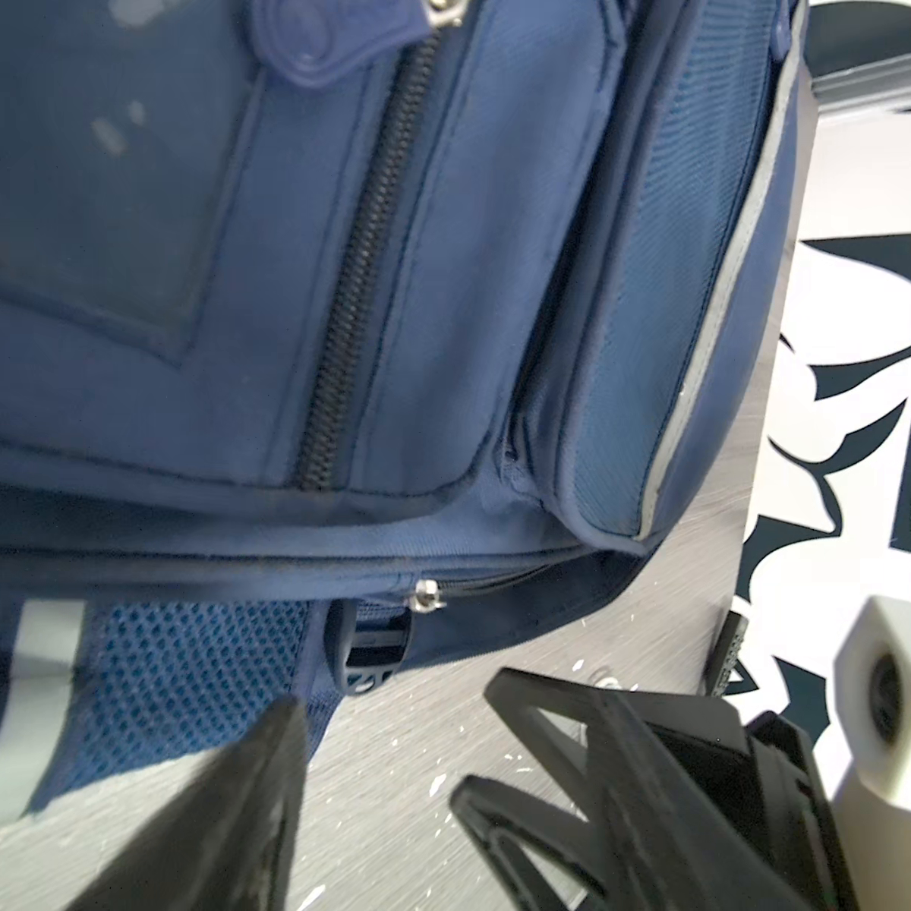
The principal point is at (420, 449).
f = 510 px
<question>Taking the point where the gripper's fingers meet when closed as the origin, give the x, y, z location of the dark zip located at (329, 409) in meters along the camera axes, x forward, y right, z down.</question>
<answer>-0.003, -0.019, -0.056</answer>
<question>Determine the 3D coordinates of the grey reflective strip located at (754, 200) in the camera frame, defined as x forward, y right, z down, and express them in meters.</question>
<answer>0.195, 0.123, -0.086</answer>
